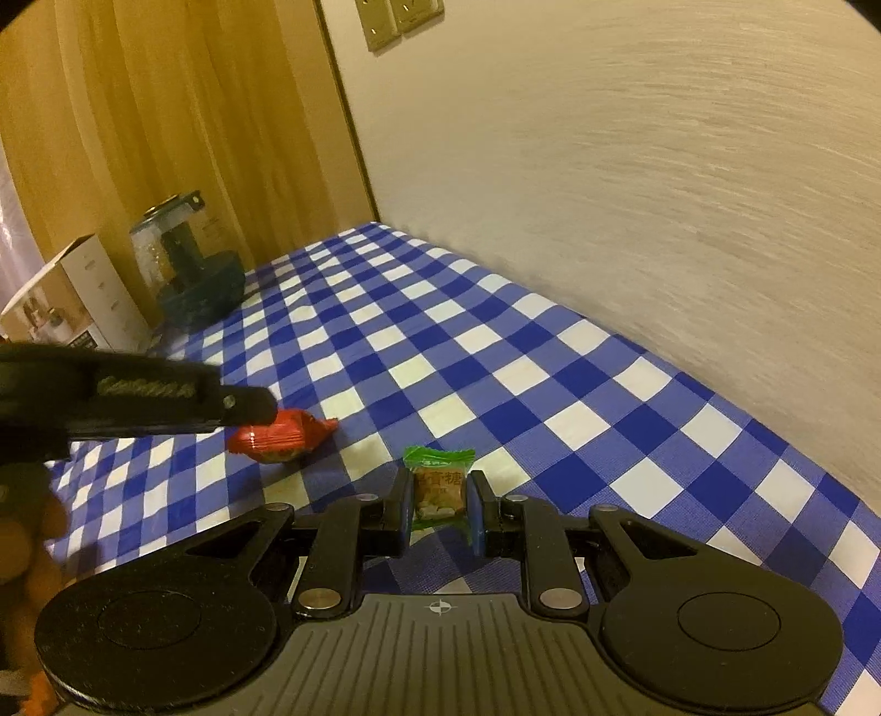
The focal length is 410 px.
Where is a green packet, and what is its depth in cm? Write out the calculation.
Position in the image: (439, 473)
Edges: (439, 450), (439, 525)
Size in pixels = 525 - 450 = 75 px
True size ~ 2.6 cm
Depth = focal length * true size / size in pixels = 410 * 2.6 / 75 = 14.2 cm
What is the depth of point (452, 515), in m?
0.131
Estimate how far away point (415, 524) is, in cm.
13.1
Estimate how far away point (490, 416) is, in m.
0.240
